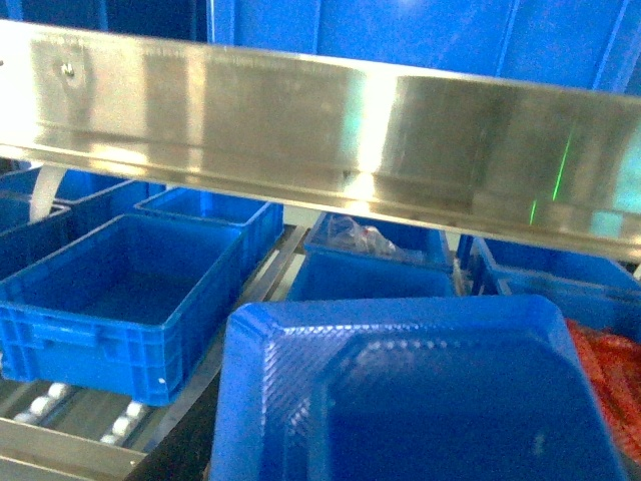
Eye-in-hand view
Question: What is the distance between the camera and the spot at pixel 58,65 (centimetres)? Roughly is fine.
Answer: 27 cm.

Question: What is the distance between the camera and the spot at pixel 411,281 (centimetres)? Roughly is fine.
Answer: 91 cm.

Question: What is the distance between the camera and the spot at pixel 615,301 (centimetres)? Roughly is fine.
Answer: 86 cm.

